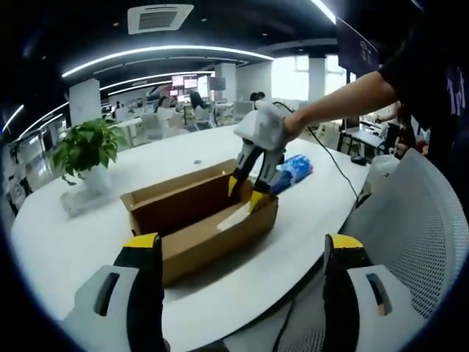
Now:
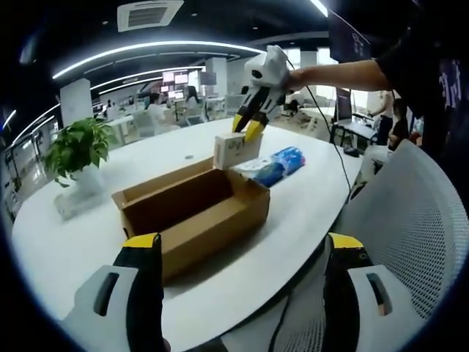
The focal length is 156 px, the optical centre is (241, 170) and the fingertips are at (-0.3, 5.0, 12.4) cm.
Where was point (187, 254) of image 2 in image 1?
[193, 258]
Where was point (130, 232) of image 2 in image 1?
[138, 234]
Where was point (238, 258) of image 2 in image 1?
[244, 263]
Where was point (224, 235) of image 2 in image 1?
[232, 240]
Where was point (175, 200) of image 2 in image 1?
[184, 204]
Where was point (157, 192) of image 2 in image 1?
[166, 195]
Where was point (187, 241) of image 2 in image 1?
[196, 245]
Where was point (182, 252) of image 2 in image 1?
[189, 256]
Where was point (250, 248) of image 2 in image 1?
[257, 253]
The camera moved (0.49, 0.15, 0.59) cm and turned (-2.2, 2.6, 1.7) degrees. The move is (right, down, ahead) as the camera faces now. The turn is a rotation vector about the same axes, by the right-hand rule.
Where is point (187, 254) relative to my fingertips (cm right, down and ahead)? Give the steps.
Match in image 1: (193, 258)
Lens distortion: too large to triangulate
Estimated depth ≈ 21.9 cm
Right of the camera ≈ -8.8 cm
Down from the camera ≈ 13.8 cm
Offset = (right, down, depth) - fingertips = (-8.8, 13.8, 21.9) - (-0.3, 5.0, 12.4) = (-8.5, 8.8, 9.5) cm
Would closing now pinch that exact spot? no
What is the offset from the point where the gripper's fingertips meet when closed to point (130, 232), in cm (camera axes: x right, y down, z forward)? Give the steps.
Match in image 1: (138, 234)
Lens distortion: too large to triangulate
Estimated depth ≈ 22.7 cm
Right of the camera ≈ -21.4 cm
Down from the camera ≈ 12.0 cm
Offset = (right, down, depth) - fingertips = (-21.4, 12.0, 22.7) - (-0.3, 5.0, 12.4) = (-21.1, 7.0, 10.3) cm
Would closing now pinch that exact spot? no
